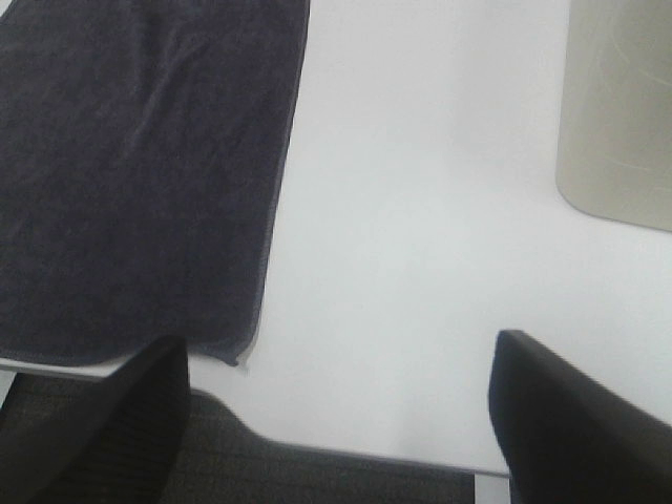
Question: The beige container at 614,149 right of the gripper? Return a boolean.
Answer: true

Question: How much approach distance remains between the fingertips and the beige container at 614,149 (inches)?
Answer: 8.4 inches

